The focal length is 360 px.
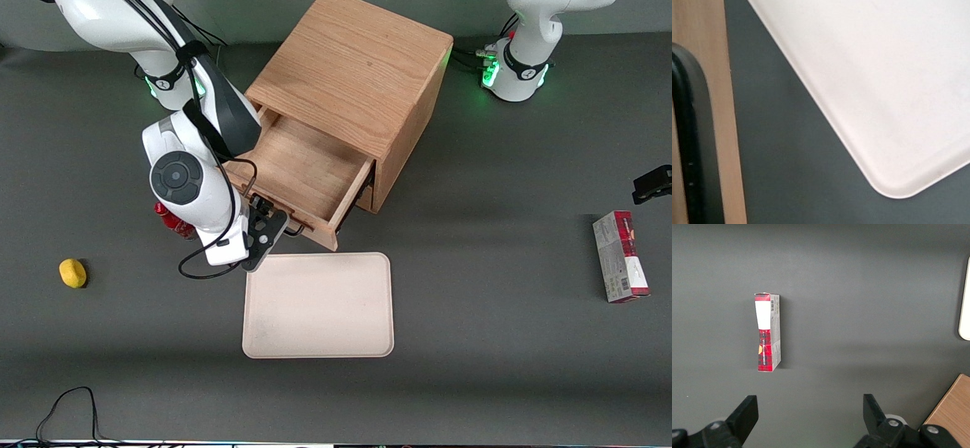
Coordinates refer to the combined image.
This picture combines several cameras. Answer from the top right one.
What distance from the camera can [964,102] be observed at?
0.357 m

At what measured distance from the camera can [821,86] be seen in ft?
1.249

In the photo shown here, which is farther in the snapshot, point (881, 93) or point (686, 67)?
point (881, 93)

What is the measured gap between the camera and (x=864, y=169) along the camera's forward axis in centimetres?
38.4

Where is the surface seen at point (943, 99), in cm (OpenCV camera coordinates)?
(12.8, -1.4, 36.0)

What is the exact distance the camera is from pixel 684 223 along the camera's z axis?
170mm

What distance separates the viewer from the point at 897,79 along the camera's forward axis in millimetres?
366

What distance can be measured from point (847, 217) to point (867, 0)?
23.6 cm

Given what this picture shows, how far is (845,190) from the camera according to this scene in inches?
15.53

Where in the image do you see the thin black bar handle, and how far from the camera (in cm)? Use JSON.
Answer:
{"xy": [691, 162], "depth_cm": 11.3}

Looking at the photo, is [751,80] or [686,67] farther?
[751,80]

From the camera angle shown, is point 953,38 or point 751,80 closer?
point 953,38

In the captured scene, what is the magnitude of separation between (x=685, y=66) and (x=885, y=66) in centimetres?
27.4

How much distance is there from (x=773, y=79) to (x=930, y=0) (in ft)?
0.602

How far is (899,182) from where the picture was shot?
38.0cm

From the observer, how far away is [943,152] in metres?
0.368

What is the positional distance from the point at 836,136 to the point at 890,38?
0.390 ft

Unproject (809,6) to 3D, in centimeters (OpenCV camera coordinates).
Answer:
(-1.1, -10.9, 37.1)
